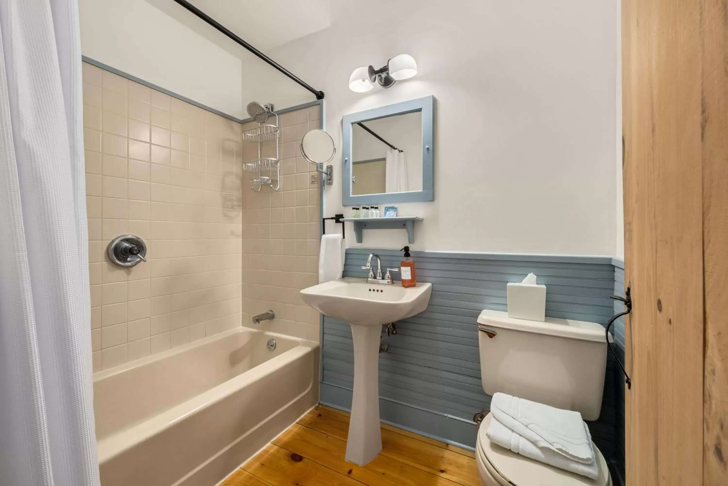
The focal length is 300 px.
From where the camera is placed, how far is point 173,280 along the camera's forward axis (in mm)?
1941

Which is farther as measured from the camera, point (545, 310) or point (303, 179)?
point (303, 179)

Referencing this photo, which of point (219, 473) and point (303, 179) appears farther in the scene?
point (303, 179)

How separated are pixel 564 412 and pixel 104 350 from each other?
7.07 feet

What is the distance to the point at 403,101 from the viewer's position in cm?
174

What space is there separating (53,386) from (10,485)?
151 millimetres

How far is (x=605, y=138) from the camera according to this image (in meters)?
1.31

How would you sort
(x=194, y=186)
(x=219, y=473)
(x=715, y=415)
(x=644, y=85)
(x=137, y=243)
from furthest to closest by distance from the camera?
(x=194, y=186) > (x=137, y=243) > (x=219, y=473) > (x=644, y=85) > (x=715, y=415)

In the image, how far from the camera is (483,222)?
156cm

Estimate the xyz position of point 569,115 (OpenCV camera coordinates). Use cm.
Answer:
(93, -57, 137)

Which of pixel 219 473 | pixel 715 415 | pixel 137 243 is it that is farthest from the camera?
pixel 137 243

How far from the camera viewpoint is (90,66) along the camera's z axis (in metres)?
1.55

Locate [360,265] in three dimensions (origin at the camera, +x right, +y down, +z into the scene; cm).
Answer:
(-2, 14, 189)

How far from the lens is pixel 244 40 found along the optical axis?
2189 mm

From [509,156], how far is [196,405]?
1820 millimetres

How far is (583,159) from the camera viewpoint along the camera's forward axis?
1.35 metres

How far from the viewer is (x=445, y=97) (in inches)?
64.4

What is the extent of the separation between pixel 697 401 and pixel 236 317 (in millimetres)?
2460

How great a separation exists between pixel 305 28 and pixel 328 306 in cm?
184

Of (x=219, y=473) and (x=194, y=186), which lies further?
(x=194, y=186)

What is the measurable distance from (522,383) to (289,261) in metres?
1.55

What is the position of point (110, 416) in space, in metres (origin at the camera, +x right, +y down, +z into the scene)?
(-1.28, 0.88, 1.54)

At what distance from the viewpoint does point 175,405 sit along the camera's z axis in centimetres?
187
